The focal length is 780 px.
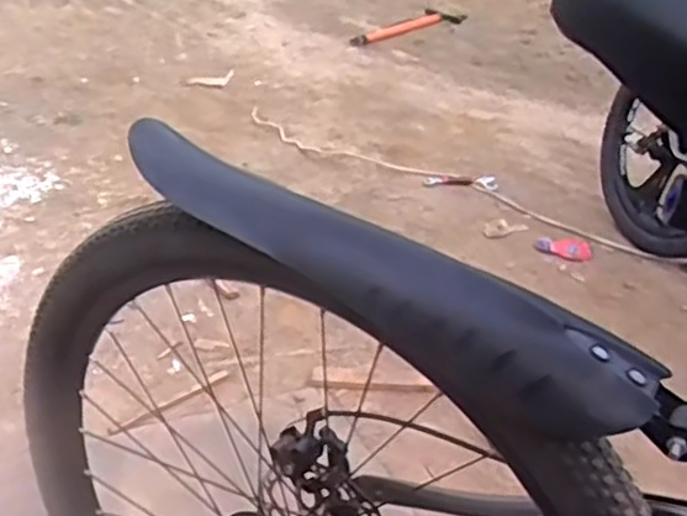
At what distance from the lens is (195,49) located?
279.0cm

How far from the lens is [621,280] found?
1553 millimetres

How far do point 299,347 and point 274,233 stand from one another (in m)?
0.86

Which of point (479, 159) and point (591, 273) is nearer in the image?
point (591, 273)

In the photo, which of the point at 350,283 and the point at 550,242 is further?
the point at 550,242

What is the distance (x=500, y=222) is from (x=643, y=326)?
0.42 metres

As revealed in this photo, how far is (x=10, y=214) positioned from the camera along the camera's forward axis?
1808 mm

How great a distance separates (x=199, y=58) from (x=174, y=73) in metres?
0.18

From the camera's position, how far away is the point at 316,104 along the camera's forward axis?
2411mm

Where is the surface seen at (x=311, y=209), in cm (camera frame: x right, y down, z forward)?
(-2.1, -3.1, 50.2)

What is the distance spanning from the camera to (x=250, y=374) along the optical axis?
4.422 feet

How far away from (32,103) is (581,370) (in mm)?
2301

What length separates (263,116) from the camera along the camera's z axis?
2.28 meters

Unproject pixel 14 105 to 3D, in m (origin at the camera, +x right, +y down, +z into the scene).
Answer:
(-0.995, -0.461, 2.377)

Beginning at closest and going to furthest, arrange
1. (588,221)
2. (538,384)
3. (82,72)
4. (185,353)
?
(538,384) < (185,353) < (588,221) < (82,72)

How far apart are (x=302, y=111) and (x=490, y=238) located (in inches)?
33.83

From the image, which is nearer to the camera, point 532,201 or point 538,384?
point 538,384

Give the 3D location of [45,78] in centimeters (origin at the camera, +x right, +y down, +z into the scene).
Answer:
(-97.4, -58.6, 256.3)

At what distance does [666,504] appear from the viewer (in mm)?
484

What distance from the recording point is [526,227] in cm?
177.2

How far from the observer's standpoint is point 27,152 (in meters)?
2.06

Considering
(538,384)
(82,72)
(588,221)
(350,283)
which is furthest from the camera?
(82,72)

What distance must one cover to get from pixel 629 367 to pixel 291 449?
1.121ft
